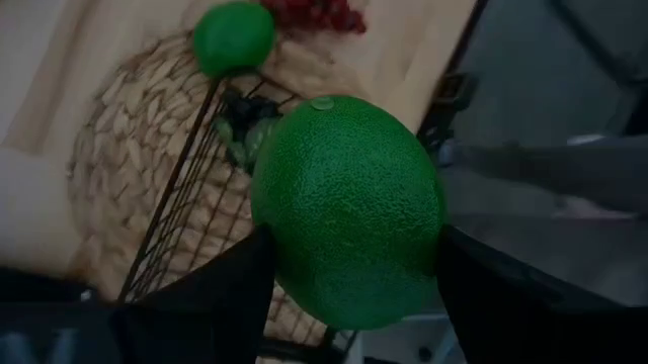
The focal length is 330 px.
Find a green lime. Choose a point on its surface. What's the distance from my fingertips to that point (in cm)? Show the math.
Where the fingertips would meet: pixel (356, 242), depth ≈ 11.0 cm
Green lime: pixel (347, 206), depth ≈ 9.1 cm
Ahead = object depth - fingertip depth = 9.1 - 11.0 = -1.9 cm
Right of the fingertips ≈ -0.4 cm
Down from the fingertips ≈ -1.3 cm
Straight-line distance = √(ahead² + right² + down²) = √((-1.9)² + (-0.4)² + (-1.3)²) = 2.3 cm
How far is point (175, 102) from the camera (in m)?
0.351
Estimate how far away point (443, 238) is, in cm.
9.5
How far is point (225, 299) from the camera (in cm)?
6.3
